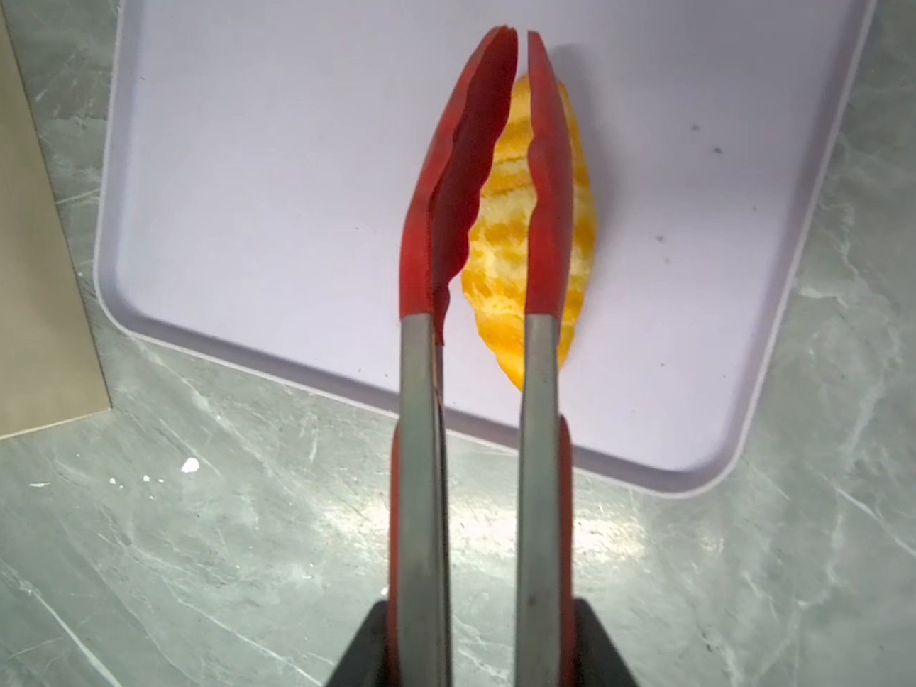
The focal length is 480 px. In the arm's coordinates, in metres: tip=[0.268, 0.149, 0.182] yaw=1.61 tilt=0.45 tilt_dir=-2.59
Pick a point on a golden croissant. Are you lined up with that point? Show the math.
Golden croissant: at (496, 269)
Going straight down, the gripper lands at: (472, 623)
Offset right in the image ≈ -0.017 m (measured parallel to the ground, though from here the point appears right of the landing spot)
Offset up in the image ≈ 0.076 m
Image right, in the arm's axes = (cos(yaw), sin(yaw)) = (cos(1.61), sin(1.61)) = (-0.039, 0.999)
Image up, in the arm's axes = (-sin(yaw), cos(yaw)) = (-0.999, -0.039)
Move = offset right * image right + offset up * image up = -0.017 * (-0.039, 0.999) + 0.076 * (-0.999, -0.039) = (-0.075, -0.020) m
Target = tip + move = (0.268, 0.149) + (-0.075, -0.020) = (0.193, 0.129) m
Distance to move = sqrt((-0.075)^2 + (-0.020)^2) = 0.078 m
Lined up (within 0.02 m)? 0.078 >= 0.02, so no
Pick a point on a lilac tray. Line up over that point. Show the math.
Lilac tray: at (292, 53)
Going straight down, the gripper lands at: (472, 623)
Offset right in the image ≈ -0.139 m
Offset up in the image ≈ 0.193 m
Image right, in the arm's axes = (cos(yaw), sin(yaw)) = (cos(1.61), sin(1.61)) = (-0.039, 0.999)
Image up, in the arm's axes = (-sin(yaw), cos(yaw)) = (-0.999, -0.039)
Move = offset right * image right + offset up * image up = -0.139 * (-0.039, 0.999) + 0.193 * (-0.999, -0.039) = (-0.187, -0.146) m
Target = tip + move = (0.268, 0.149) + (-0.187, -0.146) = (0.081, 0.003) m
Distance to move = sqrt((-0.187)^2 + (-0.146)^2) = 0.237 m
Lined up already (within 0.02 m)? 0.237 >= 0.02, so no
